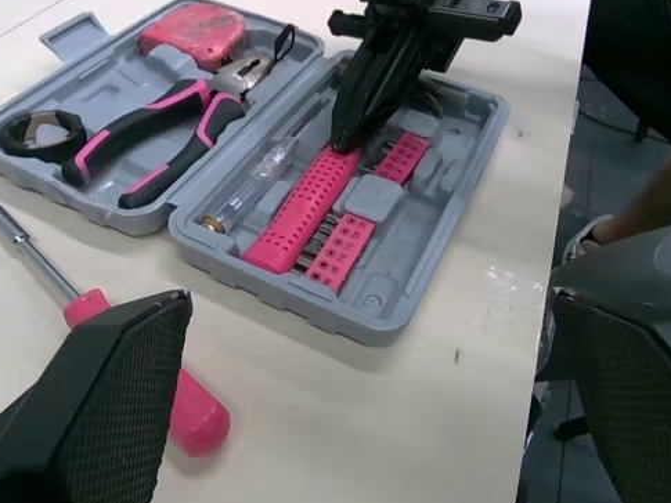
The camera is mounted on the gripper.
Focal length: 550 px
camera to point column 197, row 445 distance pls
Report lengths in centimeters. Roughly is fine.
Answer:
18 centimeters
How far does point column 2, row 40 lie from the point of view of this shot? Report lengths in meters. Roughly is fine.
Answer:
0.39 meters
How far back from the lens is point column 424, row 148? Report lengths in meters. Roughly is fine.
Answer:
0.30 meters
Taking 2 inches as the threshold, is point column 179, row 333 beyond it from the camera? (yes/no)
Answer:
yes
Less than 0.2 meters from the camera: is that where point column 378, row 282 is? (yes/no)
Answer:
no
